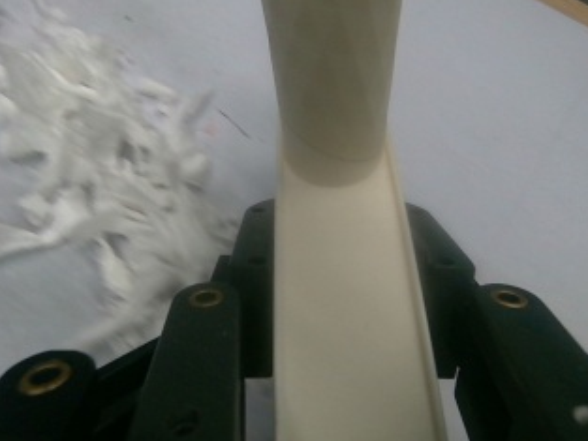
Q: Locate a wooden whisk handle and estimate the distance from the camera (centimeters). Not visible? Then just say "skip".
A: skip
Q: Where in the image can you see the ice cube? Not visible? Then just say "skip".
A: skip
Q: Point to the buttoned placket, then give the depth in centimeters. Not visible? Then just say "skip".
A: skip
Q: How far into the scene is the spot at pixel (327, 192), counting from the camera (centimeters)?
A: about 9.2 centimeters
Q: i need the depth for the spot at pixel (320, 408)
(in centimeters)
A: about 6.5 centimeters
